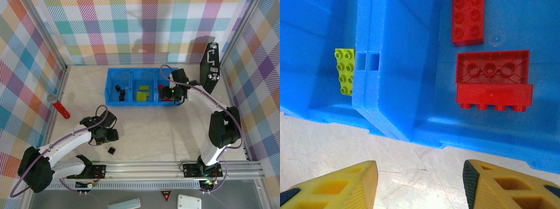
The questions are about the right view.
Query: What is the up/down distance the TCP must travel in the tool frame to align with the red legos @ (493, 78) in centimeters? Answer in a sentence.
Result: Nudge it 2.3 centimetres up.
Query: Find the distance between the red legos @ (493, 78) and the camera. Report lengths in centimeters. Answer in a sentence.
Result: I'd estimate 16.5 centimetres.
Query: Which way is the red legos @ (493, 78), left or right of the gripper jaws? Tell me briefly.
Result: The red legos @ (493, 78)? right.
